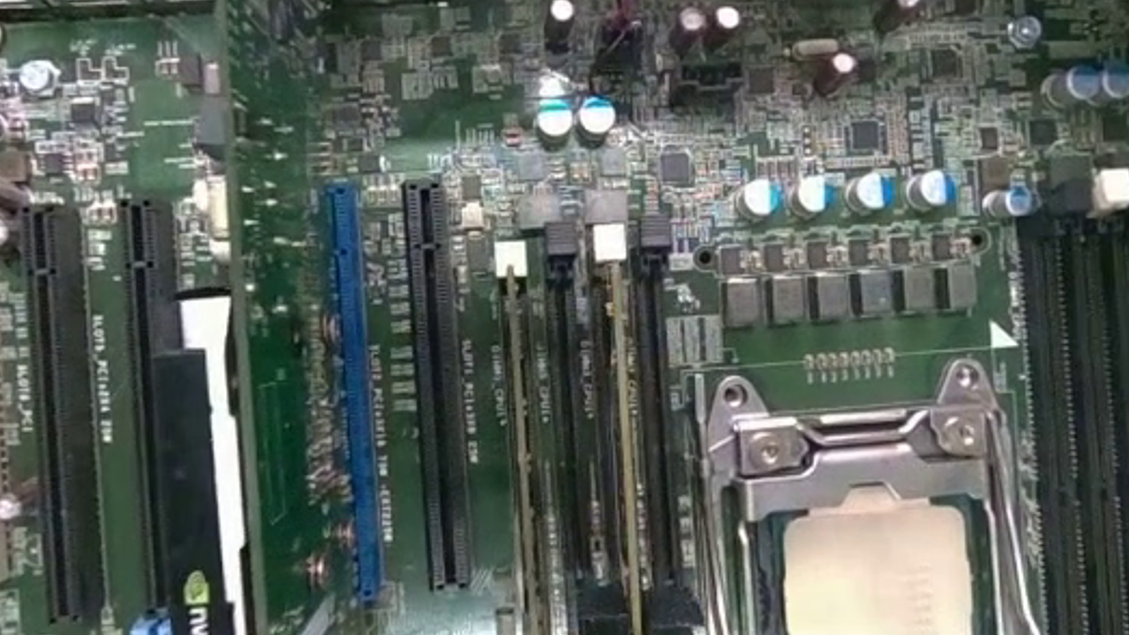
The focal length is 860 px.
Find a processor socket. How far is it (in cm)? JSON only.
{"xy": [877, 569], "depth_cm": 19.3}
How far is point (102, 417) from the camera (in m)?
0.188
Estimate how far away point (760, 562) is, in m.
0.194
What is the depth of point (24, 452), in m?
0.186
